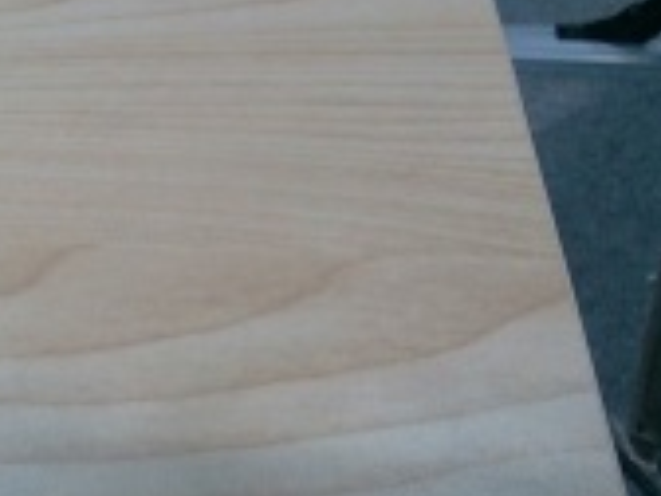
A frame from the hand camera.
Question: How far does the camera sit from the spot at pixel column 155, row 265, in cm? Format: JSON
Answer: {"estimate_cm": 16.0}

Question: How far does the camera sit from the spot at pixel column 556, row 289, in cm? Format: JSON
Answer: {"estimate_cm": 16.4}

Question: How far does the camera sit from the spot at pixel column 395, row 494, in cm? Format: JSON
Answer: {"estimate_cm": 13.2}

